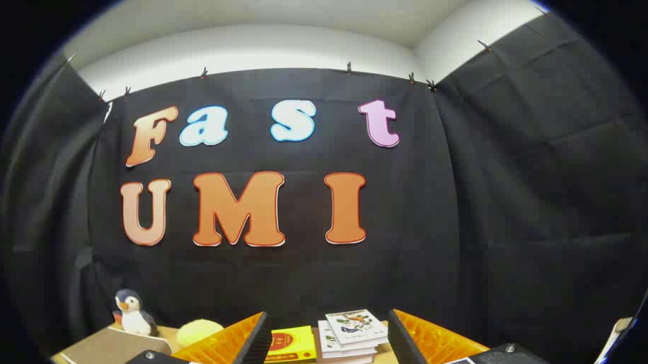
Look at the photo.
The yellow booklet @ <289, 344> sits 0.47 meters from the camera.
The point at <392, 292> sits 0.82 meters from the camera.
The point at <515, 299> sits 0.54 meters from the camera.
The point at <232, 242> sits 0.79 meters from the camera.
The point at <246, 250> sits 0.79 meters from the camera.
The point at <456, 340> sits 0.08 meters from the camera.
